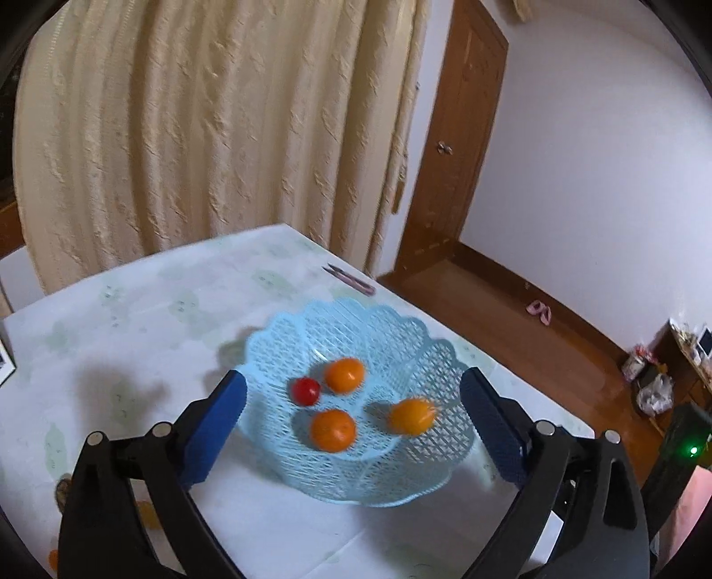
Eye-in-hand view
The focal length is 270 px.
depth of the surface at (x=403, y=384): 28.0 cm
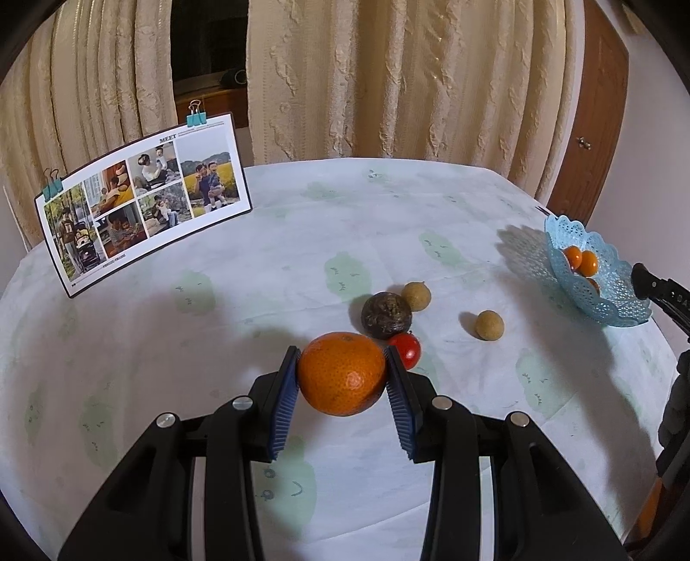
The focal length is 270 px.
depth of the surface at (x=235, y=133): 28.6 cm
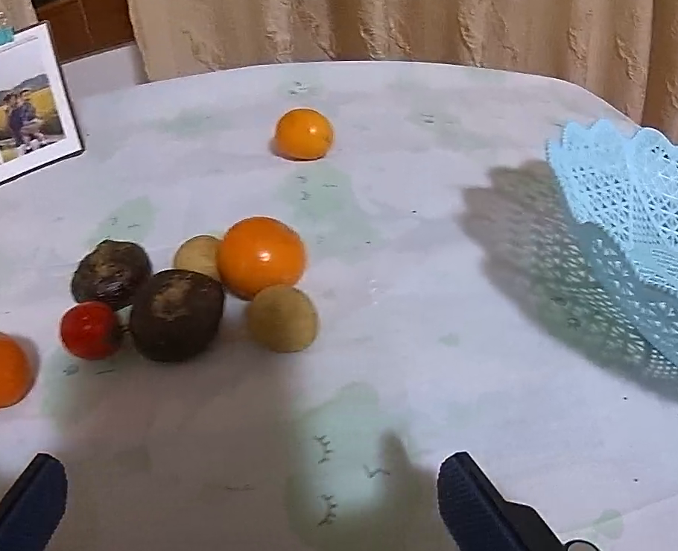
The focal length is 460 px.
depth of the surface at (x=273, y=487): 13.3 cm
